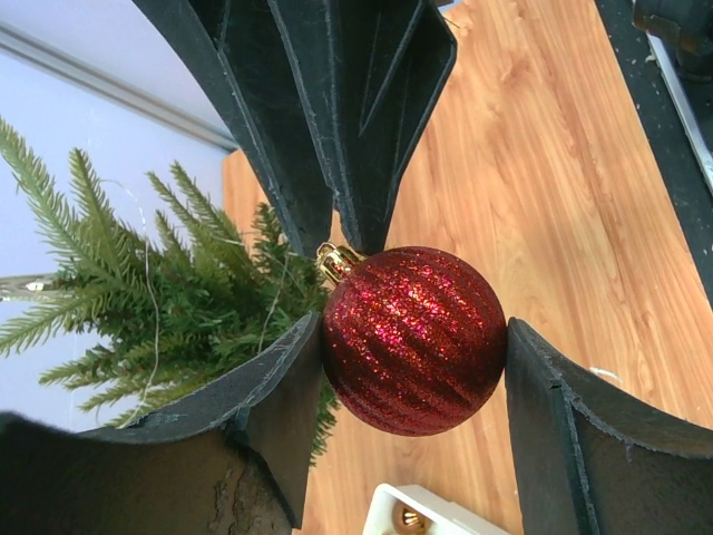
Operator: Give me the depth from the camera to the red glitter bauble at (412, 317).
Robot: The camera is 128 mm from the red glitter bauble at (412, 317).
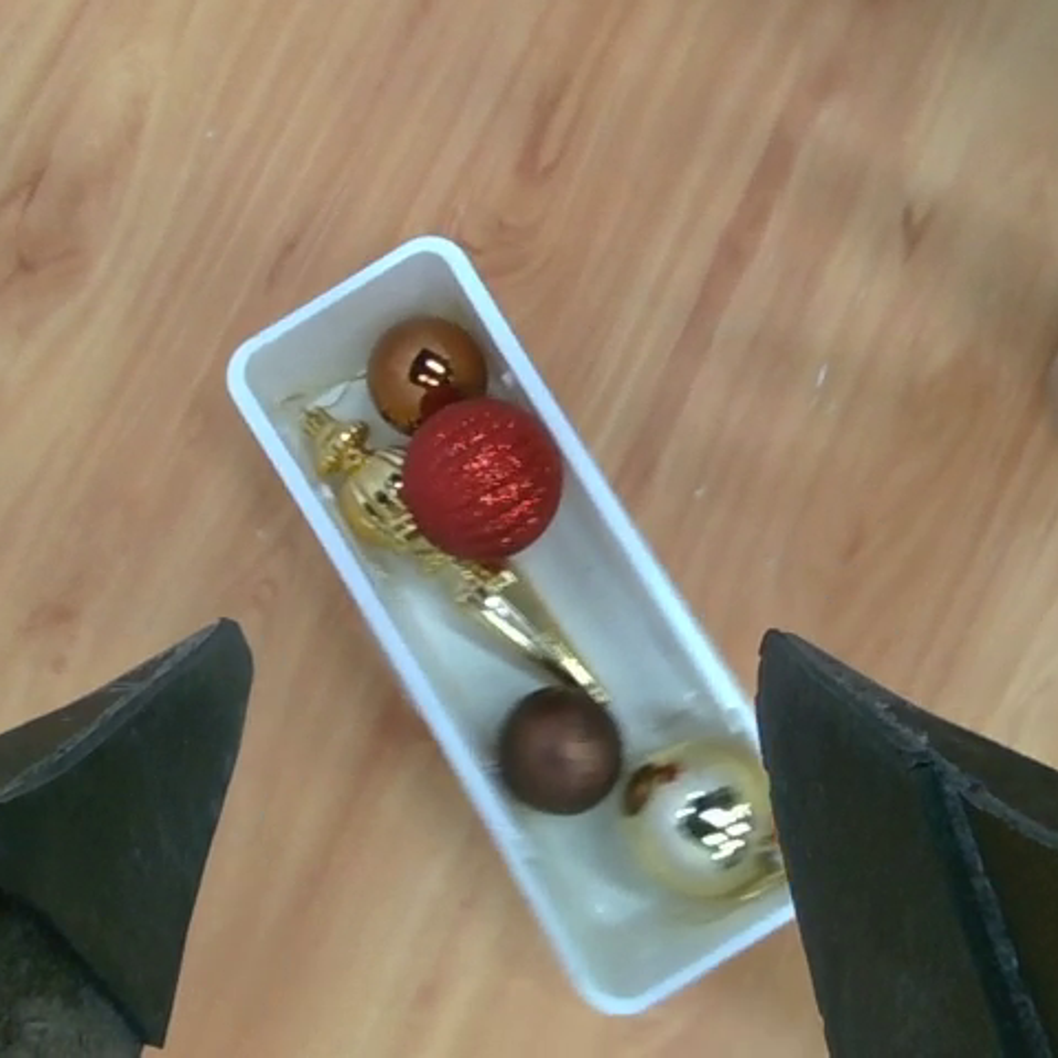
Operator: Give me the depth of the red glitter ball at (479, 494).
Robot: The camera is 321 mm from the red glitter ball at (479, 494).
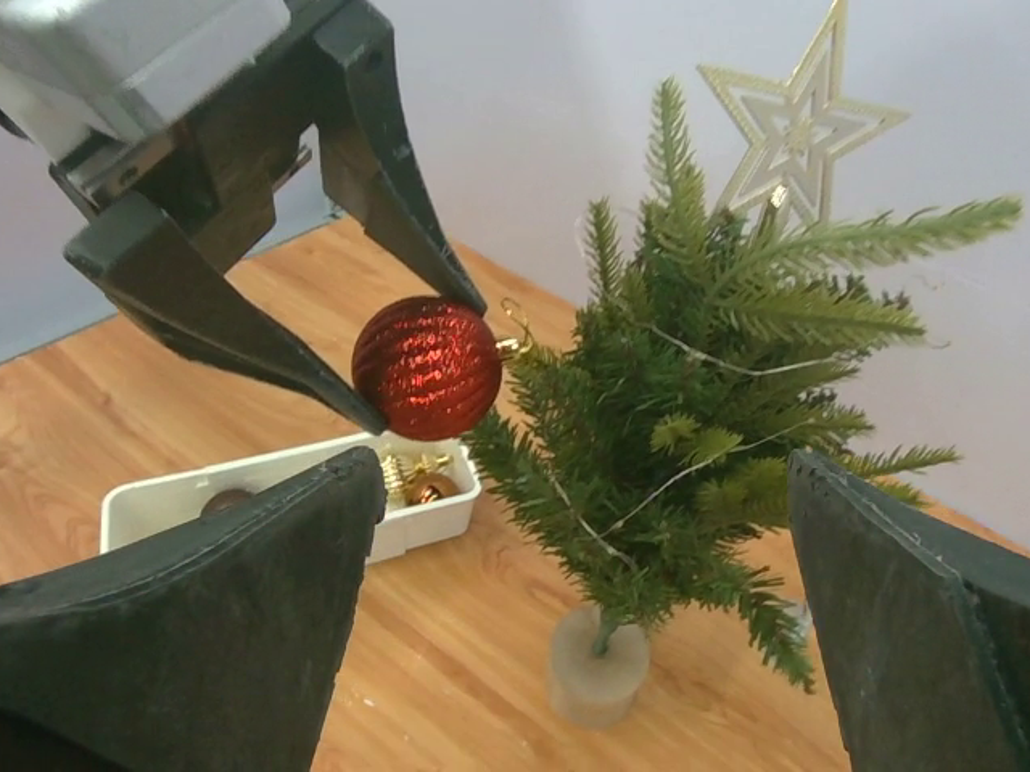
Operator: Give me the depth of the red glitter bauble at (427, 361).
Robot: The camera is 249 mm from the red glitter bauble at (427, 361).
